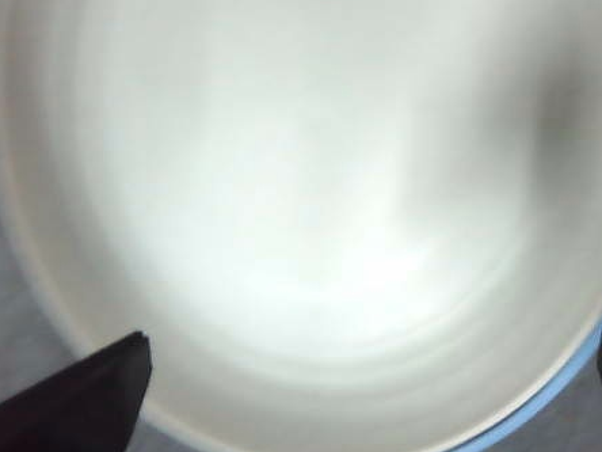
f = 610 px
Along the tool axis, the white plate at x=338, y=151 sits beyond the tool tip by 86 mm.
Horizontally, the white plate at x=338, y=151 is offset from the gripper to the left.
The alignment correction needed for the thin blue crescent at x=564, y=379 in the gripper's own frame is 46 mm right and 23 mm down.
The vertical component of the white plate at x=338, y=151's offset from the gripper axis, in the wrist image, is 16 mm up.
